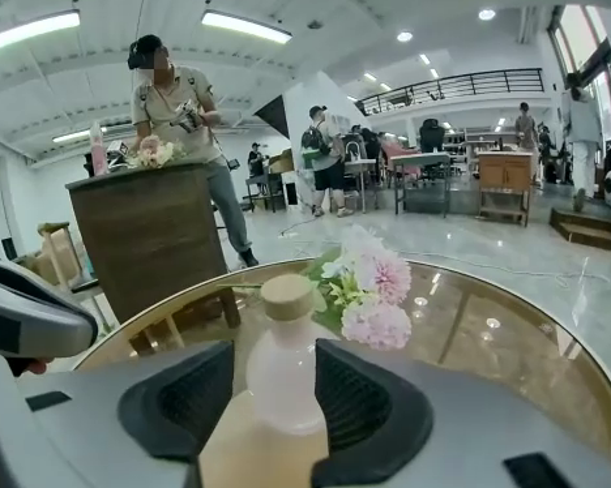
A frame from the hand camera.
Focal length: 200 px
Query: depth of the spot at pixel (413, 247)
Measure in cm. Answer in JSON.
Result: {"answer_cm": 154.4}
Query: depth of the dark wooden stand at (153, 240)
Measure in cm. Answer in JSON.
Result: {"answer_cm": 54.7}
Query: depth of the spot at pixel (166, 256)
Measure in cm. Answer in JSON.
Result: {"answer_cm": 58.6}
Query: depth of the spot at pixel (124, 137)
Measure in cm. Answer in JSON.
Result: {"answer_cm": 326.9}
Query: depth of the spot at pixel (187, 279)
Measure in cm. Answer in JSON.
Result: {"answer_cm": 65.3}
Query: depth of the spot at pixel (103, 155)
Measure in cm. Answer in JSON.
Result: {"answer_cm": 40.4}
